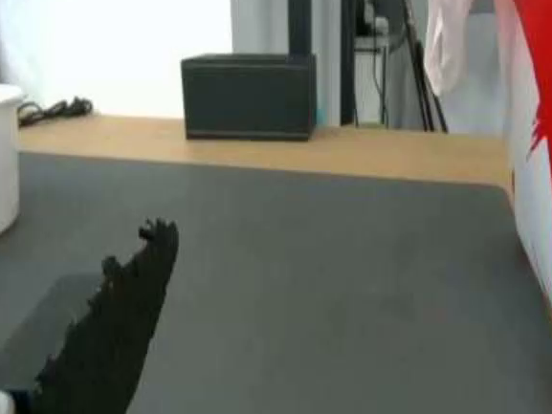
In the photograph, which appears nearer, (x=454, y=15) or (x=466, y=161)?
(x=454, y=15)

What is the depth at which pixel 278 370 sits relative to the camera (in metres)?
0.295

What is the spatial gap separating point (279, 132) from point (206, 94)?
12.4 cm

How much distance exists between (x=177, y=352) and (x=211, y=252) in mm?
124

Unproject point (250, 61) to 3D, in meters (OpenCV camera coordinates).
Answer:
(-0.039, -0.172, 0.762)

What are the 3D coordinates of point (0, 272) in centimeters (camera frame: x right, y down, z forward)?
(-23.5, 4.4, 42.9)

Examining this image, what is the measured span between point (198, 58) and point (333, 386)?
596mm

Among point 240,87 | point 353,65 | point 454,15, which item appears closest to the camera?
point 454,15

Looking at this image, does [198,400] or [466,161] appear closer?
[198,400]

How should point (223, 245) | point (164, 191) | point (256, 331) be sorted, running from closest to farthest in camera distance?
point (256, 331) < point (223, 245) < point (164, 191)

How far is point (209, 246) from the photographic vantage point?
17.48 inches

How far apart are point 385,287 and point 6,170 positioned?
1.158 ft

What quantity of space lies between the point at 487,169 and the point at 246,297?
1.322 feet

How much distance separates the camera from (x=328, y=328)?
0.329m

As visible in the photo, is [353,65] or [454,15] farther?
[353,65]

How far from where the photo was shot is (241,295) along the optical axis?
37.0cm

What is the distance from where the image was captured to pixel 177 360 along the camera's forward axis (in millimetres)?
308

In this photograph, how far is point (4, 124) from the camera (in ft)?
1.459

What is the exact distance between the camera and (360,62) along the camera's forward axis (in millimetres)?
1929

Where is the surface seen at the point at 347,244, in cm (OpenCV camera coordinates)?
(6.9, 2.7, 43.8)

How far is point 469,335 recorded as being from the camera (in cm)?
30.5

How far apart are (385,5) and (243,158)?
2.038m

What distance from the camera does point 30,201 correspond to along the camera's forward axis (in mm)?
569
